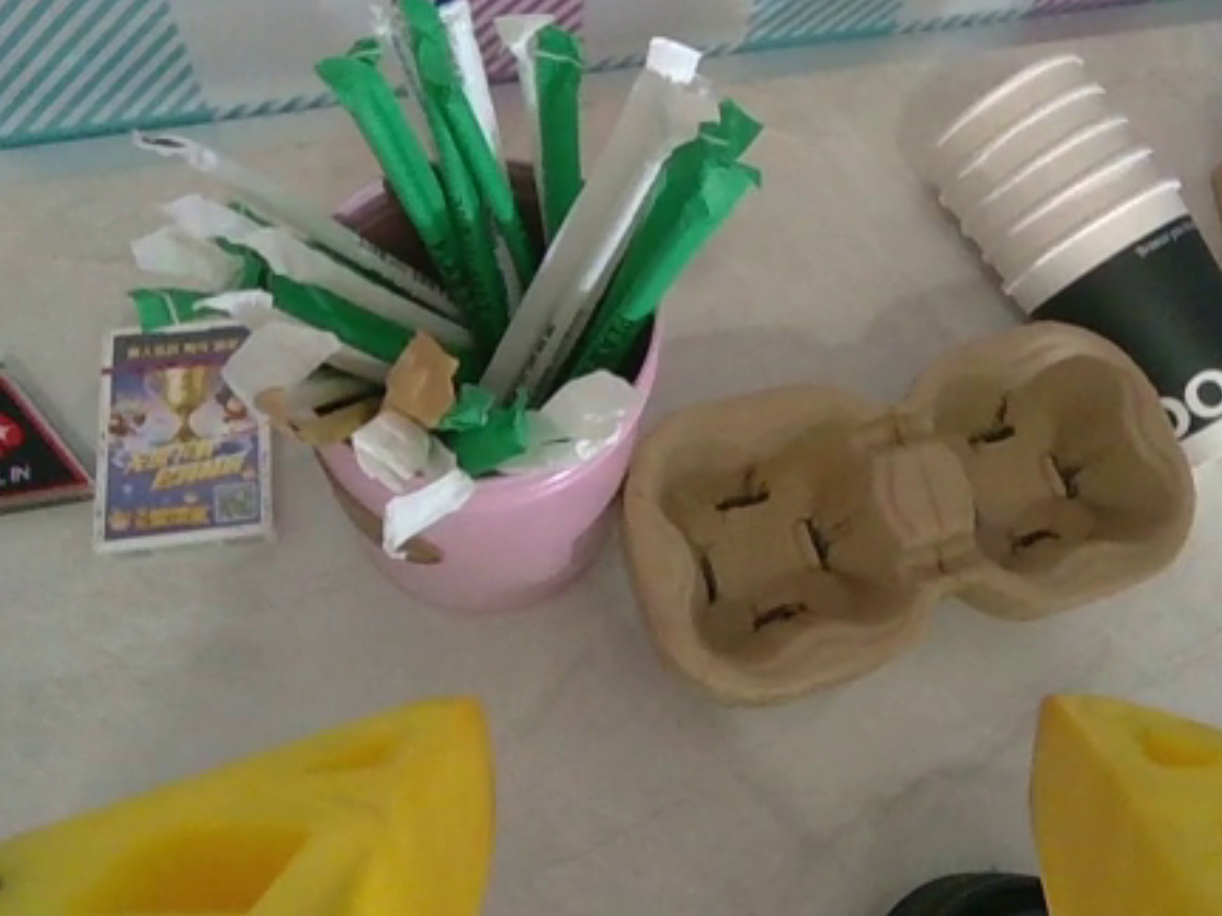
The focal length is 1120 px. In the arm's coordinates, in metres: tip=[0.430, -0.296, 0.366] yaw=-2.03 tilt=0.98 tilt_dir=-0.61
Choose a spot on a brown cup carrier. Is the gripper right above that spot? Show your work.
Brown cup carrier: at (803, 517)
Going straight down, the gripper lands at: (548, 910)
Gap right in the image: about 0.086 m
Gap up in the image: about 0.136 m
Image right, in the arm's axes = (cos(yaw), sin(yaw)) = (cos(-2.03), sin(-2.03)) = (-0.443, -0.896)
Image up, in the arm's axes = (-sin(yaw), cos(yaw)) = (0.896, -0.443)
Move = gap right * image right + gap up * image up = 0.086 * (-0.443, -0.896) + 0.136 * (0.896, -0.443) = (0.084, -0.137) m
Target = tip + move = (0.430, -0.296) + (0.084, -0.137) = (0.514, -0.433) m
Length of the move = sqrt(0.084^2 + (-0.137)^2) = 0.161 m
Lined up (within 0.02 m)? 0.161 >= 0.02, so no
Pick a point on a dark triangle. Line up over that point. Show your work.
Dark triangle: at (4, 460)
Going straight down, the gripper lands at: (548, 910)
Gap right in the image: about -0.212 m
Gap up in the image: about 0.147 m
Image right, in the arm's axes = (cos(yaw), sin(yaw)) = (cos(-2.03), sin(-2.03)) = (-0.443, -0.896)
Image up, in the arm's axes = (-sin(yaw), cos(yaw)) = (0.896, -0.443)
Move = gap right * image right + gap up * image up = -0.212 * (-0.443, -0.896) + 0.147 * (0.896, -0.443) = (0.226, 0.125) m
Target = tip + move = (0.430, -0.296) + (0.226, 0.125) = (0.656, -0.171) m
Length of the move = sqrt(0.226^2 + 0.125^2) = 0.258 m
Lined up already (within 0.02 m)? 0.258 >= 0.02, so no
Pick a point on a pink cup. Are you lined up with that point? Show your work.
Pink cup: at (525, 531)
Going straight down, the gripper lands at: (548, 910)
Gap right in the image: about -0.021 m
Gap up in the image: about 0.098 m
Image right, in the arm's axes = (cos(yaw), sin(yaw)) = (cos(-2.03), sin(-2.03)) = (-0.443, -0.896)
Image up, in the arm's axes = (-sin(yaw), cos(yaw)) = (0.896, -0.443)
Move = gap right * image right + gap up * image up = -0.021 * (-0.443, -0.896) + 0.098 * (0.896, -0.443) = (0.097, -0.025) m
Target = tip + move = (0.430, -0.296) + (0.097, -0.025) = (0.527, -0.321) m
Length of the move = sqrt(0.097^2 + (-0.025)^2) = 0.100 m
Lined up (within 0.02 m)? 0.100 >= 0.02, so no
